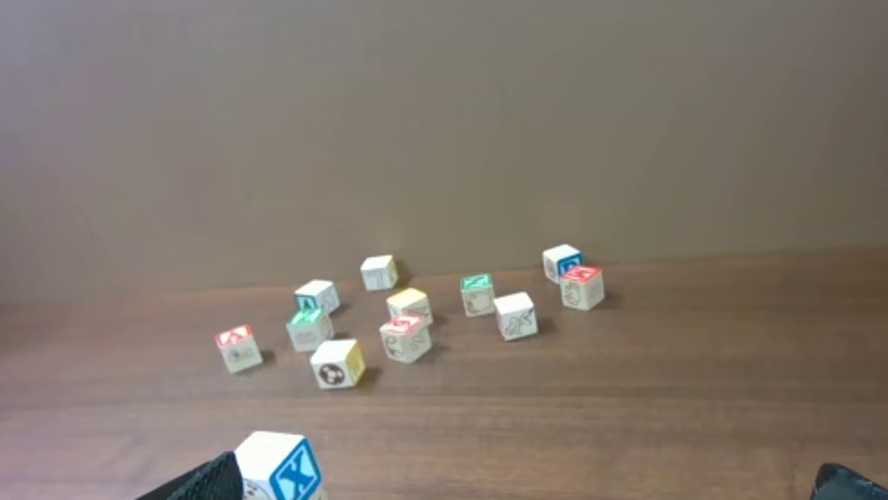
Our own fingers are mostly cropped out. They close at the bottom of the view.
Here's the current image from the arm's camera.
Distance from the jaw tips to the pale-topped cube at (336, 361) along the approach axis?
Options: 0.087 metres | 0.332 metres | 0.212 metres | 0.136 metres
0.332 metres

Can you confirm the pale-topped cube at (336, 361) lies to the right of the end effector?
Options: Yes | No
No

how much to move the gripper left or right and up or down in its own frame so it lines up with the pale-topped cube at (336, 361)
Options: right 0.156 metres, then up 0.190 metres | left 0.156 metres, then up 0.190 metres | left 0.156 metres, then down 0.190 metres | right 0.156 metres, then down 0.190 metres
left 0.156 metres, then down 0.190 metres

